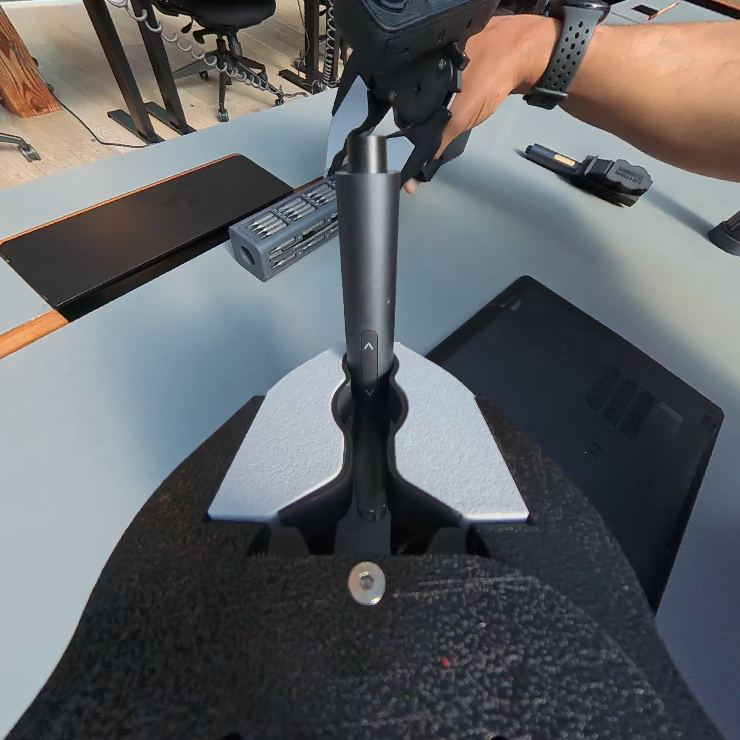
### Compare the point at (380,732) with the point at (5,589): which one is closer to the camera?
the point at (380,732)

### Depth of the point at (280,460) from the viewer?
74 mm

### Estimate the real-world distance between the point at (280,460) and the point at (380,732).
49 mm

